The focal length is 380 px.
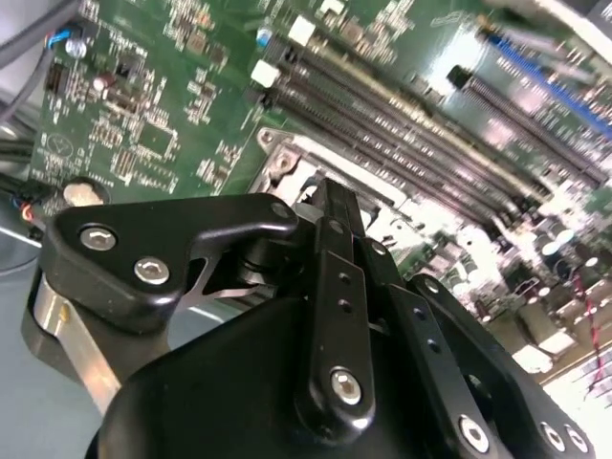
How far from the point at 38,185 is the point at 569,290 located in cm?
29.7

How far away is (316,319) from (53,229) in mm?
52

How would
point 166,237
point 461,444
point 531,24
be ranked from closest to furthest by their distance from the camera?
point 461,444 → point 166,237 → point 531,24

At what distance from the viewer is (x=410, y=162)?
18.2 centimetres

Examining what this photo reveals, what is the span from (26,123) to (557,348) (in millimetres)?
315

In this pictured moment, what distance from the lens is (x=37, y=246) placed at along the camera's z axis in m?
0.210

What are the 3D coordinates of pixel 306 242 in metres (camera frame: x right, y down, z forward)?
(0.001, 0.005, 0.116)

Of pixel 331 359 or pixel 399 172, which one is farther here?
pixel 399 172

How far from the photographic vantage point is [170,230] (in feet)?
0.275

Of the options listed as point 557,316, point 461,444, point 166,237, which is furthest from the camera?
point 557,316

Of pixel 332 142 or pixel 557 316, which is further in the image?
pixel 557 316

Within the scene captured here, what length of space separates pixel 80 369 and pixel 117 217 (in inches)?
1.19

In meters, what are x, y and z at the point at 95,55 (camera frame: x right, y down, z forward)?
(-0.089, -0.073, 0.160)

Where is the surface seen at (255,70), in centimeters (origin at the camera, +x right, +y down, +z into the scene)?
(-1.9, -6.0, 14.5)

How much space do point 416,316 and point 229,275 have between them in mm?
52

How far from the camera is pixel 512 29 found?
0.118 m

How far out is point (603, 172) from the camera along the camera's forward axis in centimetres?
17.6

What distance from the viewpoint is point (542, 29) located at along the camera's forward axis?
10.2 cm

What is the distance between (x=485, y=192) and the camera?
0.190 metres

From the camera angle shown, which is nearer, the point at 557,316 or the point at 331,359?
the point at 331,359

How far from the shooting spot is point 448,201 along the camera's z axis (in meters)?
0.194

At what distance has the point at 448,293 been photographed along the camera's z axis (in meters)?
0.118

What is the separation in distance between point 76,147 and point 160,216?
0.432 ft
